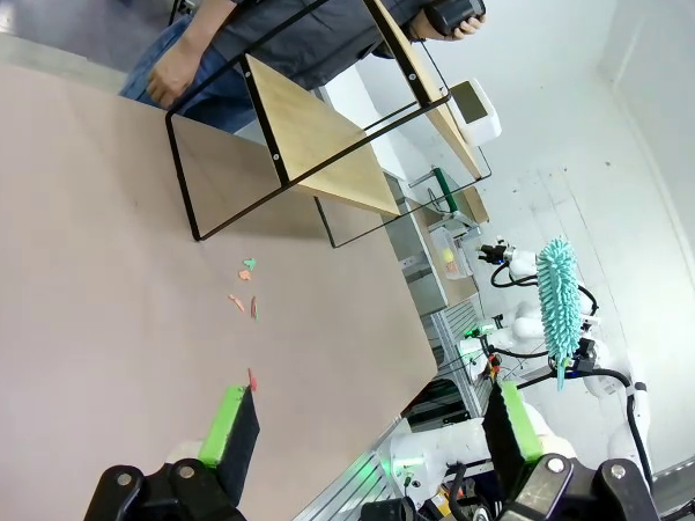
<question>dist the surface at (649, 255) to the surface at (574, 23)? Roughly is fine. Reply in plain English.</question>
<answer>The 3D distance between the surface at (649, 255) and the surface at (574, 23) comes to 192 centimetres.</answer>
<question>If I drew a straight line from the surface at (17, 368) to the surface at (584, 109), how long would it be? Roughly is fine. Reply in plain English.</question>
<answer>Taking depth into account, the surface at (17, 368) and the surface at (584, 109) are 390 centimetres apart.</answer>
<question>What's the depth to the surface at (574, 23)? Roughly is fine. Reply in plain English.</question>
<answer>Along the camera's viewing axis, the surface at (574, 23) is 229 centimetres out.</answer>
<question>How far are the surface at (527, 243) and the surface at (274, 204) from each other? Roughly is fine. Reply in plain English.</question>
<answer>Going straight from the surface at (527, 243) to the surface at (274, 204) covers 312 centimetres.</answer>
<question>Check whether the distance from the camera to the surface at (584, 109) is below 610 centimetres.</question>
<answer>yes</answer>
